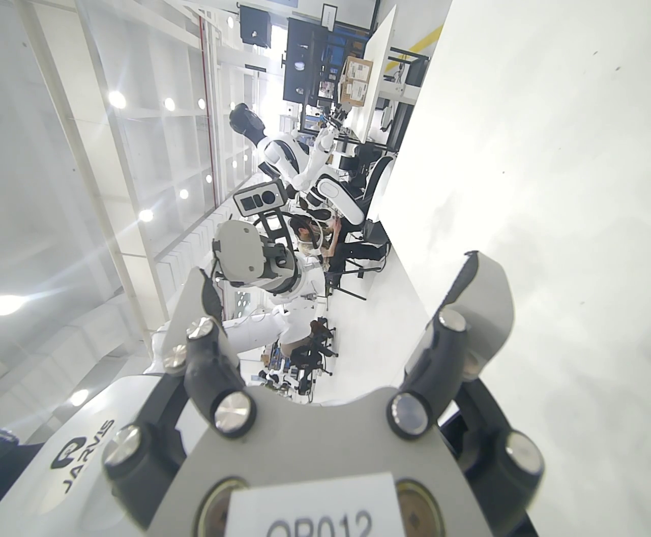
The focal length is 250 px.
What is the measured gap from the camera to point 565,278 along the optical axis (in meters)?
0.165

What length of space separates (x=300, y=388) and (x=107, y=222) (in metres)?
4.347

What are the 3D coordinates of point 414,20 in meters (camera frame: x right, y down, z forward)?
(0.816, -2.248, 2.180)

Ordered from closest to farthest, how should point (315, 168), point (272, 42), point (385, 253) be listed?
point (315, 168) < point (385, 253) < point (272, 42)

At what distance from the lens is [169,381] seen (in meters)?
0.075

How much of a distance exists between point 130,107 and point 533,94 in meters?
5.366

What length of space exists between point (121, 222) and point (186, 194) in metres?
1.532

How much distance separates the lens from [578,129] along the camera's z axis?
17.2cm

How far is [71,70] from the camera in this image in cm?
268.7

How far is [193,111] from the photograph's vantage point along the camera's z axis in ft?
15.698

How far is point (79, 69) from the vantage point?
2700mm

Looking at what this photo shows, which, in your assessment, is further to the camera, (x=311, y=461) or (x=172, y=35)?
(x=172, y=35)

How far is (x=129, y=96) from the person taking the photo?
362.7cm

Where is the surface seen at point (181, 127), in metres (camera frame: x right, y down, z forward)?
(-3.037, -2.639, 4.678)

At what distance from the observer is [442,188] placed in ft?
1.110

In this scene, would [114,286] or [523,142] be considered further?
[114,286]

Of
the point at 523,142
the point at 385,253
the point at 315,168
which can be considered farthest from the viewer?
the point at 385,253

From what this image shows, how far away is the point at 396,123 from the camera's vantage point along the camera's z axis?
2.102 meters

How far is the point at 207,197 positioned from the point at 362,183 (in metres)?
4.882

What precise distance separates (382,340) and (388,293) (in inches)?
18.43

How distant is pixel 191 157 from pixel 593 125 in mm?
6280

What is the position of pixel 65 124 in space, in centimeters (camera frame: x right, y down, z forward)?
(-334.3, -166.4, 284.2)
